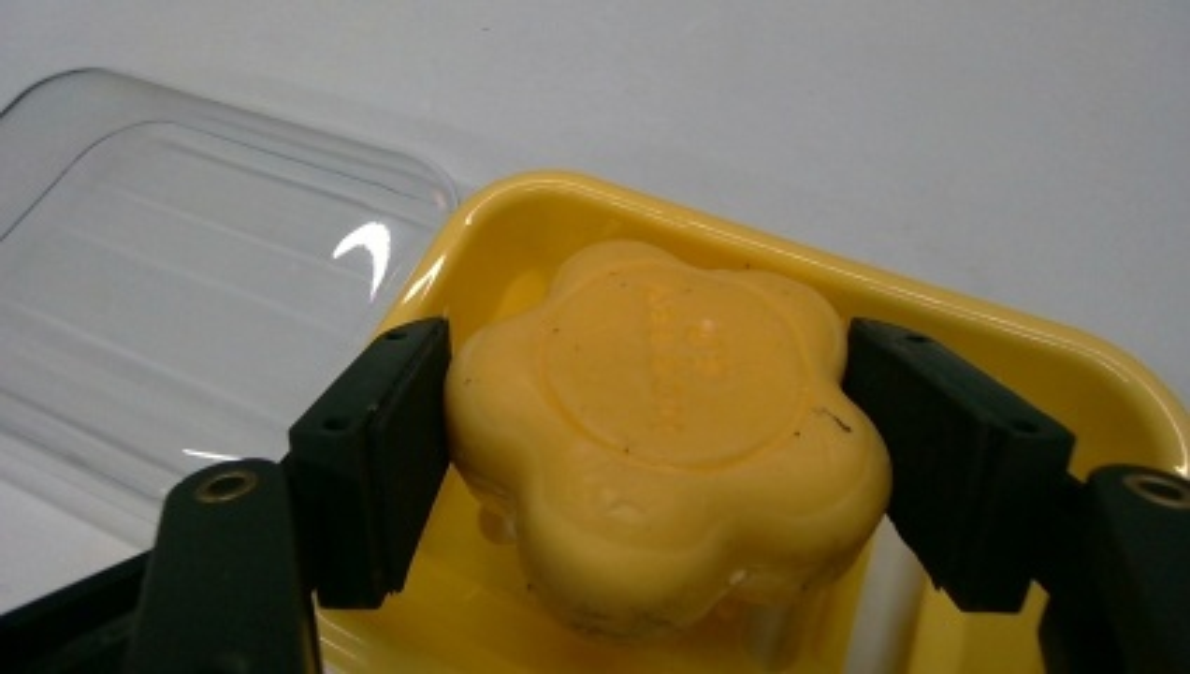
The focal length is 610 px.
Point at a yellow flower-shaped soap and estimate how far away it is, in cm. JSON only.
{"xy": [666, 422], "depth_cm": 8.5}
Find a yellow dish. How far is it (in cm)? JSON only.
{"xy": [1014, 349], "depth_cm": 10.1}
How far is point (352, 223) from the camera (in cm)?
16.2
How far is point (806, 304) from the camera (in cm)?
8.3
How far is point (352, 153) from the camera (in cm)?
17.3
